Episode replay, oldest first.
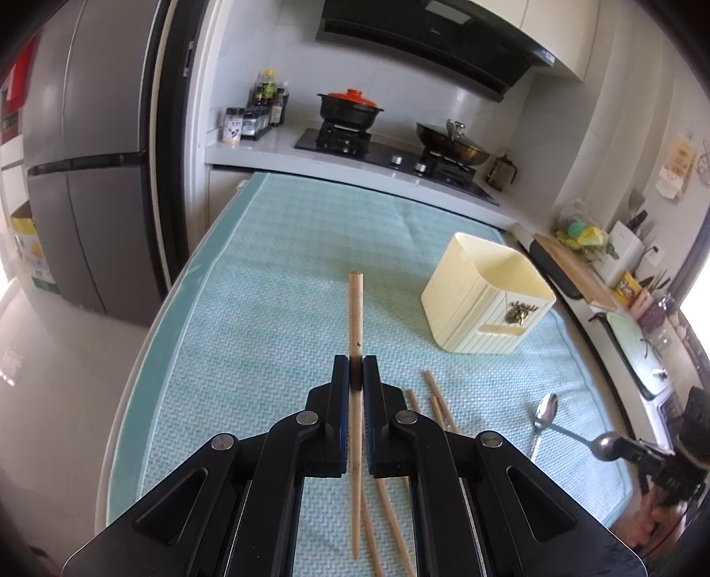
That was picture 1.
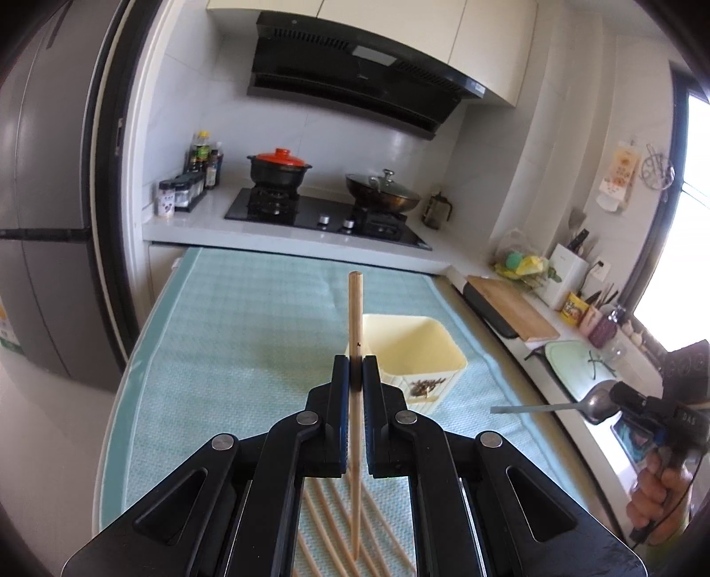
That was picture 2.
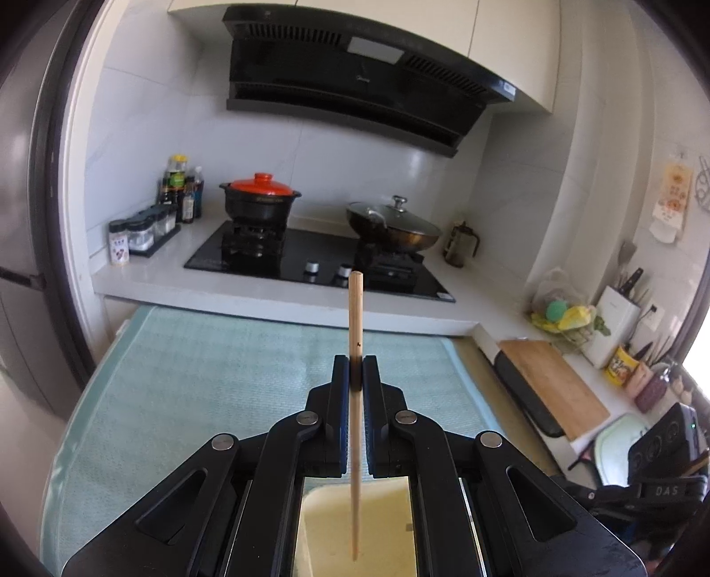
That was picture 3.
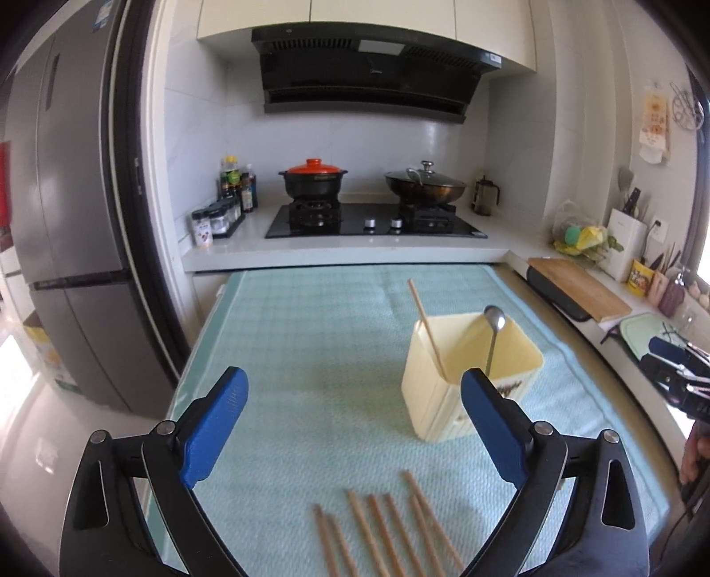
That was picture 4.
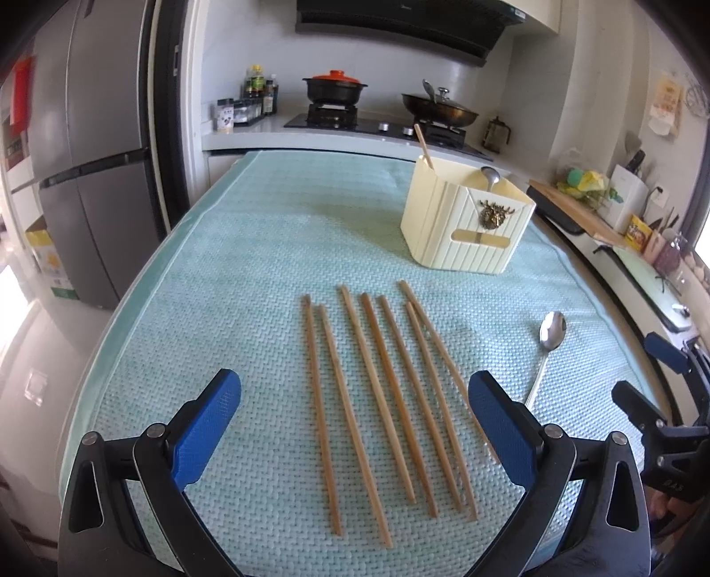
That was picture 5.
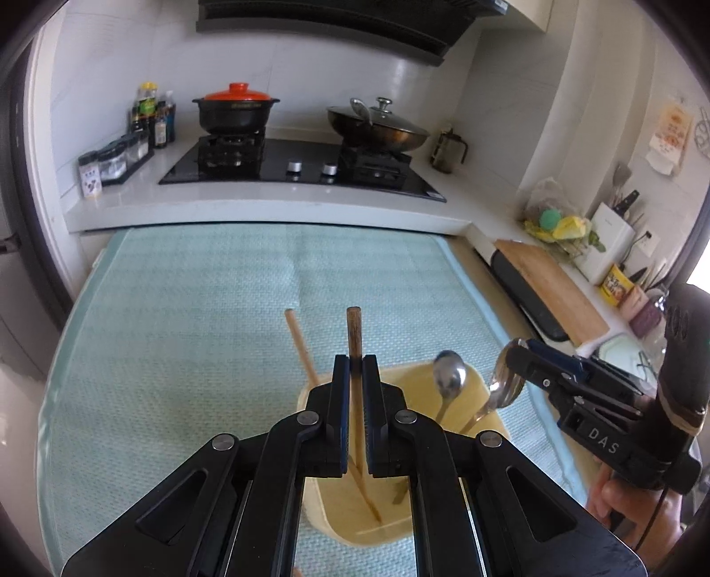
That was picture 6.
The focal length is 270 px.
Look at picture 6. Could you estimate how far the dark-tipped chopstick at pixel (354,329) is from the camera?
5.0in

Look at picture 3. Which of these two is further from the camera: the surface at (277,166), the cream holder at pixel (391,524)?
the surface at (277,166)

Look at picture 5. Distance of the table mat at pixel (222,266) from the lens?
12.2in

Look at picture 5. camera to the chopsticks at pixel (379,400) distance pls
8.2in

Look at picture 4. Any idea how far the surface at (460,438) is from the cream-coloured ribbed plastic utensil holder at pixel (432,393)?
4.5in

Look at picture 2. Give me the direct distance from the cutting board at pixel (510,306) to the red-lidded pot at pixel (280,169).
33.9in

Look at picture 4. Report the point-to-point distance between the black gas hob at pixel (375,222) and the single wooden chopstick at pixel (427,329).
22.2in

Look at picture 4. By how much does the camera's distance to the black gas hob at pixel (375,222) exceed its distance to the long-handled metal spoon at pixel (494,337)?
19.1in

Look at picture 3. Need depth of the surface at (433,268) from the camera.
38.6in

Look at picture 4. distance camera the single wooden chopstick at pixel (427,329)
13.7in

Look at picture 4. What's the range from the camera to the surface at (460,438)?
12.7in

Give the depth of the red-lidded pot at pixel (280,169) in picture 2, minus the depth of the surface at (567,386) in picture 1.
18.6in

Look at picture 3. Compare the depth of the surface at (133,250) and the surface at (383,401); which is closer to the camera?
the surface at (383,401)

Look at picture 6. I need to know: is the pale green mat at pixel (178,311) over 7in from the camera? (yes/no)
yes

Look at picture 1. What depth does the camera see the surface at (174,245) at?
28.3in

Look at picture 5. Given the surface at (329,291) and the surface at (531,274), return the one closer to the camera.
the surface at (329,291)

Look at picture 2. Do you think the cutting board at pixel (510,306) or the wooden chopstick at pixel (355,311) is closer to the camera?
the wooden chopstick

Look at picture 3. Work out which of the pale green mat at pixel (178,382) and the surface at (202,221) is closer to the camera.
the pale green mat at pixel (178,382)

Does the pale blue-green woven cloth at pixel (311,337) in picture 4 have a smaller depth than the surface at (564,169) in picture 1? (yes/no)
yes

